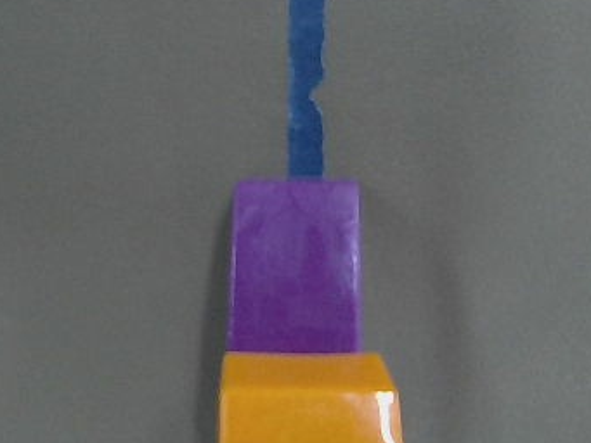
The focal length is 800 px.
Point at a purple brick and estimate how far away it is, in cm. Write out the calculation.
Position in the image: (295, 229)
Endpoints: (233, 266), (359, 266)
Apparent size = 359 - 233 = 126 px
Actual size ≈ 3.0 cm
Depth = focal length * actual size / apparent size = 800 * 3.0 / 126 = 19.0 cm
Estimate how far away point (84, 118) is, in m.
0.224
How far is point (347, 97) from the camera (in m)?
0.217
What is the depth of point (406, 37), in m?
0.215
